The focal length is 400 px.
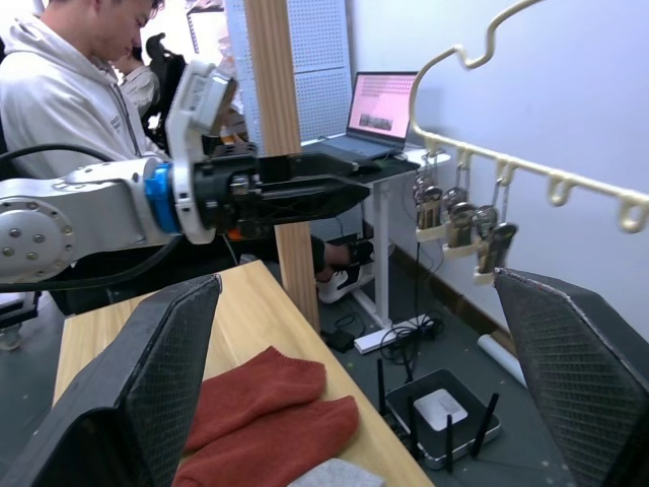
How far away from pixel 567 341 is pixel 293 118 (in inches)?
17.44

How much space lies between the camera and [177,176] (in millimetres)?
245

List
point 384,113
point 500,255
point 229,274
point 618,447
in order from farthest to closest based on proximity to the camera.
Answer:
point 384,113 → point 229,274 → point 500,255 → point 618,447

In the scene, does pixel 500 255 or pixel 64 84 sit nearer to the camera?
pixel 500 255

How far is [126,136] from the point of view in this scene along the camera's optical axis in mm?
902

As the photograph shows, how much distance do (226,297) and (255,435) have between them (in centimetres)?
26.0

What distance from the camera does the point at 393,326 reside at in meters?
1.34

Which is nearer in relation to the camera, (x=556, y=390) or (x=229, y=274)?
(x=556, y=390)

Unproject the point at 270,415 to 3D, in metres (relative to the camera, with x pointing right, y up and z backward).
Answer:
(-0.053, -0.171, -0.387)

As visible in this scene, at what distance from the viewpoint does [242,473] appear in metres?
0.33

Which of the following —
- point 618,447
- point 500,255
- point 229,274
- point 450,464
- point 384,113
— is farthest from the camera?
point 384,113

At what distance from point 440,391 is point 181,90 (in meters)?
1.06

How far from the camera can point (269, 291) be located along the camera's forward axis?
1.937 feet

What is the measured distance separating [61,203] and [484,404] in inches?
46.51

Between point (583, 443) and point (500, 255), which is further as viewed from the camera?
point (500, 255)

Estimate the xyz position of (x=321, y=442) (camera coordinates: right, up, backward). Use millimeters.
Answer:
(-2, -180, -350)

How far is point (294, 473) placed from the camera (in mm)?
330

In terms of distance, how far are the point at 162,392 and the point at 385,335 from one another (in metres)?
1.30

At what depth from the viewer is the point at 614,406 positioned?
0.208 ft

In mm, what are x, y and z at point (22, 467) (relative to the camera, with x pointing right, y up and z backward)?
(-38, -29, -50)

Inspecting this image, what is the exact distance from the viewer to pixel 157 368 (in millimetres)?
67

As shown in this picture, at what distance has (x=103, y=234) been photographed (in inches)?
9.67

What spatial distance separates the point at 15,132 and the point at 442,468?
1.18 metres
